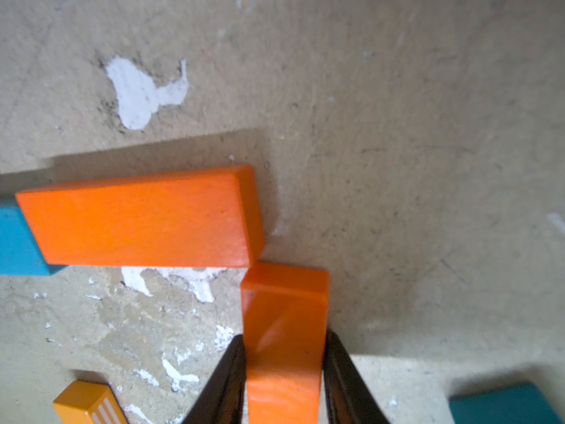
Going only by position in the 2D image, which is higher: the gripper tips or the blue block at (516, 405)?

The gripper tips

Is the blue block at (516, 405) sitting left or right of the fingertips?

Right

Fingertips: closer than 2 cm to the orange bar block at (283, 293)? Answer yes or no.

No

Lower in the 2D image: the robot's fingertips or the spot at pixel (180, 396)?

The spot at pixel (180, 396)

